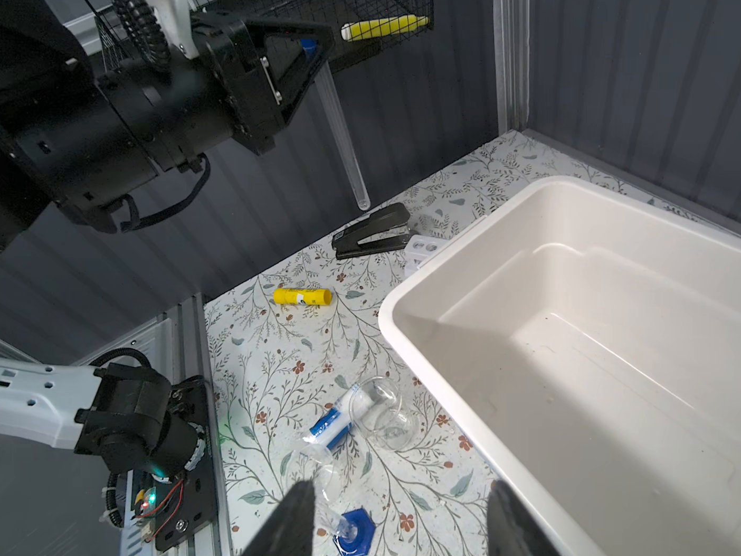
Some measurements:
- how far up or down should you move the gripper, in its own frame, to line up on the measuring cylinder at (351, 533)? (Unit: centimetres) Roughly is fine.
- down by 27 centimetres
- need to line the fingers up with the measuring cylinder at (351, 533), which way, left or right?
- left
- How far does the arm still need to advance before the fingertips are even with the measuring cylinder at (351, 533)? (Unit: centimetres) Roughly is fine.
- 15 centimetres
